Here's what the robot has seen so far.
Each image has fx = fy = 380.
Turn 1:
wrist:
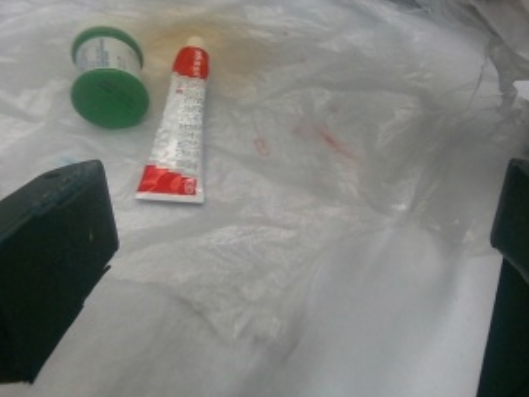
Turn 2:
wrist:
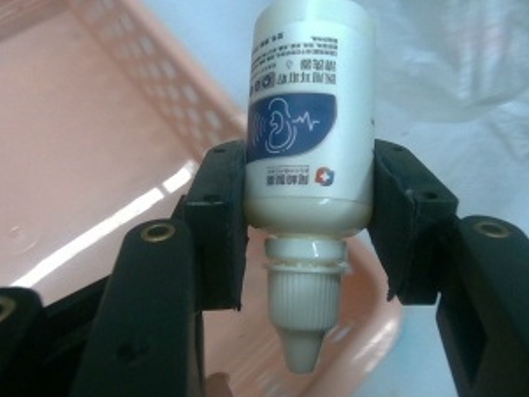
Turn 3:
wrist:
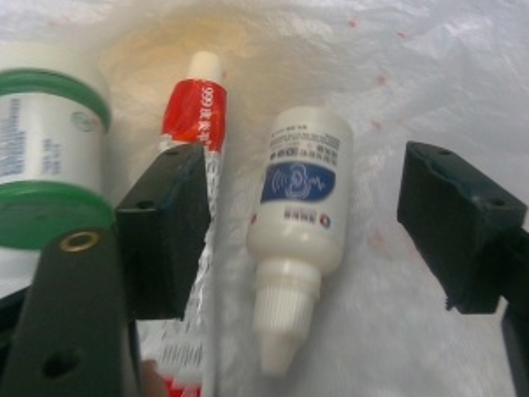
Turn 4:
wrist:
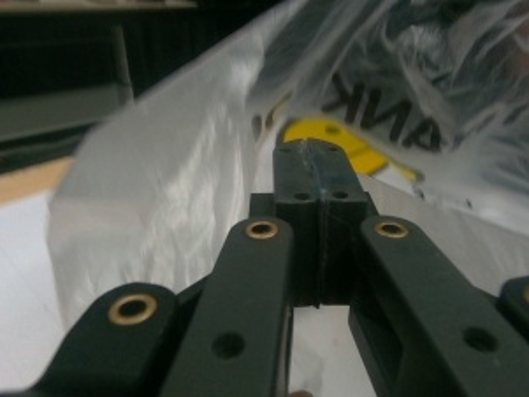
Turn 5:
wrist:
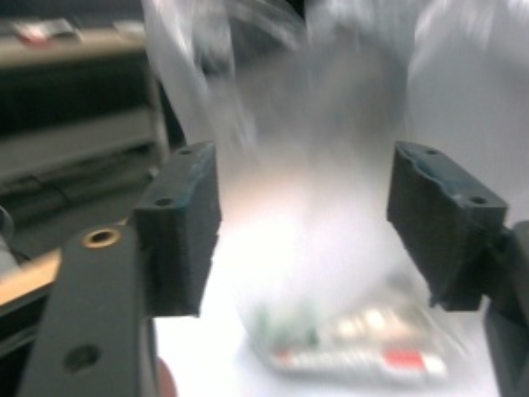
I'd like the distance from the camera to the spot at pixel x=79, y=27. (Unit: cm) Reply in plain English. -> Along the camera's viewing axis, the spot at pixel x=79, y=27 is 132.6cm out.
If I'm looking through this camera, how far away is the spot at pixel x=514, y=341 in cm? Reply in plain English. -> In camera coordinates, the spot at pixel x=514, y=341 has a depth of 6.9cm.
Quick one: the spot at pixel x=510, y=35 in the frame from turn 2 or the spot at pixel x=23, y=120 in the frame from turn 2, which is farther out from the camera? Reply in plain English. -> Of the two, the spot at pixel x=23, y=120 in the frame from turn 2 and the spot at pixel x=510, y=35 in the frame from turn 2, the farther is the spot at pixel x=510, y=35 in the frame from turn 2.
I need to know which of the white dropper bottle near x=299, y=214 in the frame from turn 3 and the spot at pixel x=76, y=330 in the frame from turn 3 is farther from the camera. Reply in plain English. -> Between the spot at pixel x=76, y=330 in the frame from turn 3 and the white dropper bottle near x=299, y=214 in the frame from turn 3, the one that lies farther from the camera is the white dropper bottle near x=299, y=214 in the frame from turn 3.
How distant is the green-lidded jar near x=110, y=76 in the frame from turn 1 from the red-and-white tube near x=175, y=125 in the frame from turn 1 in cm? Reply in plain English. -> distance from the red-and-white tube near x=175, y=125 in the frame from turn 1 to the green-lidded jar near x=110, y=76 in the frame from turn 1 is roughly 4.1cm
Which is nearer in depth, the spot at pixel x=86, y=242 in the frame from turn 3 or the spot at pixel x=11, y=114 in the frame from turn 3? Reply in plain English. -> From the camera's viewpoint, the closer of the spot at pixel x=86, y=242 in the frame from turn 3 and the spot at pixel x=11, y=114 in the frame from turn 3 is the spot at pixel x=86, y=242 in the frame from turn 3.
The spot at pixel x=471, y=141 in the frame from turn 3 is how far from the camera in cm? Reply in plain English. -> In camera coordinates, the spot at pixel x=471, y=141 in the frame from turn 3 has a depth of 16.2cm.
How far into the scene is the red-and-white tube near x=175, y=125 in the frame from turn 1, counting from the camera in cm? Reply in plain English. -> Seen from the camera, the red-and-white tube near x=175, y=125 in the frame from turn 1 lies at a depth of 22.0cm.
